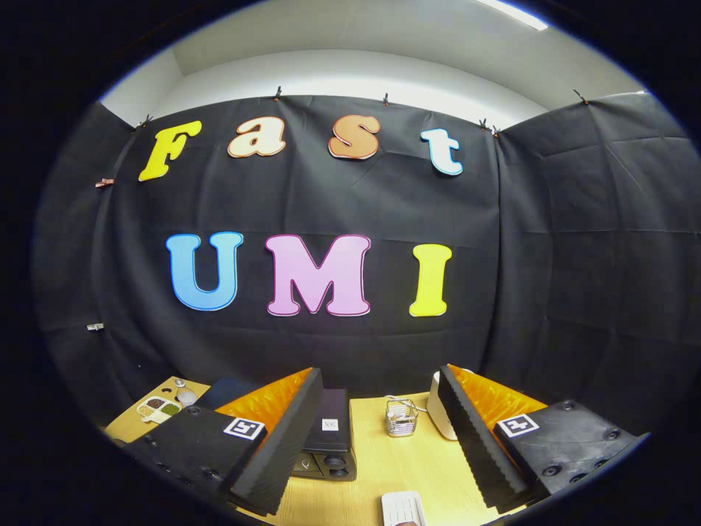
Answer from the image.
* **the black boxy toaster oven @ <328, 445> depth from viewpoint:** 29 centimetres
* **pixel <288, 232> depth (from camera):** 86 centimetres
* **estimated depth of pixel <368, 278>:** 89 centimetres
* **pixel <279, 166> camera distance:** 85 centimetres
